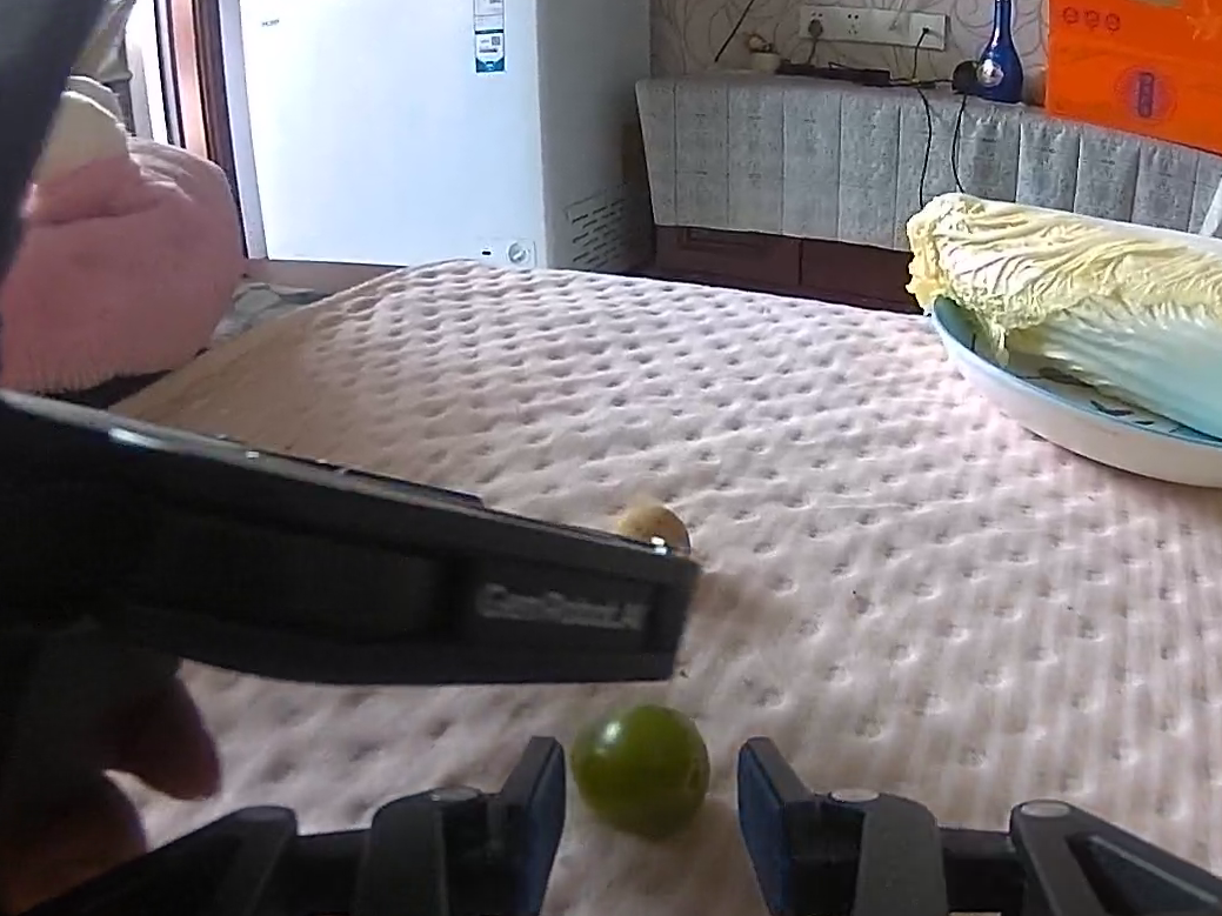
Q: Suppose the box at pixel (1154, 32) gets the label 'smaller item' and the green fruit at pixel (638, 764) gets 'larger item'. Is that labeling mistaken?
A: Yes
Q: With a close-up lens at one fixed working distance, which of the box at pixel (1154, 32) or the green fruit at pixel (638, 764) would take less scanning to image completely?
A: The green fruit
